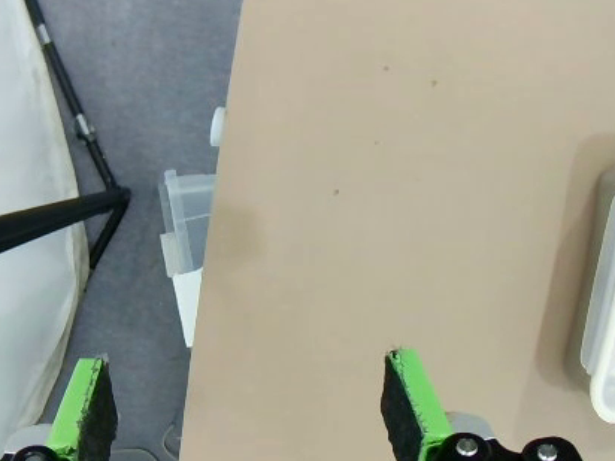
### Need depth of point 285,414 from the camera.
The range from the camera to point 285,414 is 14 in.

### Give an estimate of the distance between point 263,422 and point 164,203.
The direct distance between point 263,422 and point 164,203 works out to 35 in.

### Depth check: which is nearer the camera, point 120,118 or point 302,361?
Point 120,118 and point 302,361 differ in depth, and the closer of them is point 302,361.

